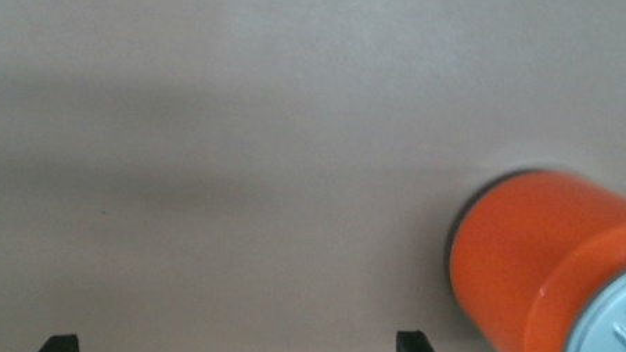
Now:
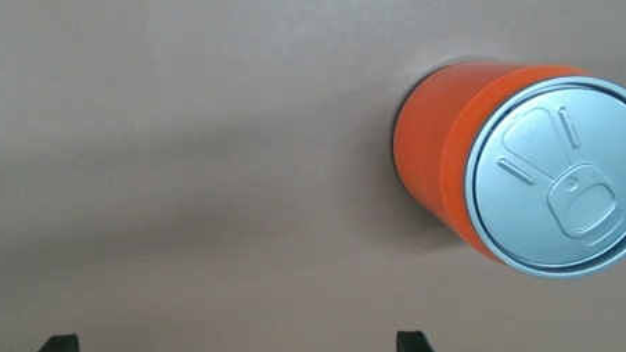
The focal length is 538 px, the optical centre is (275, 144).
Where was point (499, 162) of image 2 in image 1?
[614, 330]
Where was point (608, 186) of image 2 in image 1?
out of view
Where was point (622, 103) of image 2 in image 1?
out of view
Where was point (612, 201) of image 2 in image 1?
out of view
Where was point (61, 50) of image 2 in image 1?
[108, 37]
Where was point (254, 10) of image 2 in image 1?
[340, 51]
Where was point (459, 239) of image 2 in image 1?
out of view
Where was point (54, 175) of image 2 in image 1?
[61, 176]
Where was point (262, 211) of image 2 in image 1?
[286, 275]
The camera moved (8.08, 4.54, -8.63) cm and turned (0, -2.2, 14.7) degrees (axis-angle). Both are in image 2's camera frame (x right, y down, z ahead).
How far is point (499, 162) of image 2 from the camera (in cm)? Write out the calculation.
In image 1: (614, 330)
Lens distortion: small
With the camera's turn undone = (614, 330) rotated by (0, 2.2, -14.7) degrees = (681, 238)
Disparity in x = 681 − 499 = 182 px
Pixels from centre = 681 − 275 = 406 px
Depth = (focal length × move right − pixels from centre × move ahead) ÷ disparity = (538 × 8.08 − 406 × (-8.63)) ÷ 182 = (4347.04 − (-3503.78)) ÷ 182 = 7850.82 ÷ 182 = 43.1 cm
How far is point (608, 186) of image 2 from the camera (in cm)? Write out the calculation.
In image 1: out of view, so can't triangulate
Estimated depth ≈ 42.5 cm
